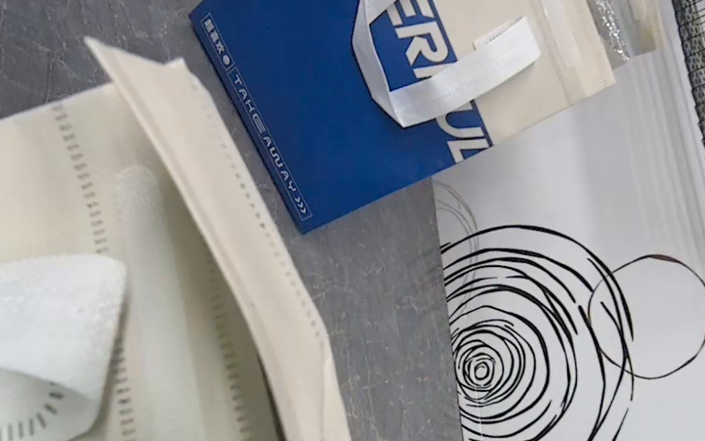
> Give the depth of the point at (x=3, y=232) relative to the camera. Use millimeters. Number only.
121
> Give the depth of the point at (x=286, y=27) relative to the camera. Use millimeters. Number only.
471
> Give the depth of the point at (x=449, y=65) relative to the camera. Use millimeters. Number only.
420
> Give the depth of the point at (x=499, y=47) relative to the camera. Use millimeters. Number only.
406
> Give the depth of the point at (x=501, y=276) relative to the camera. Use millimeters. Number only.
744
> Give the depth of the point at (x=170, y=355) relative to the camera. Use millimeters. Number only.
112
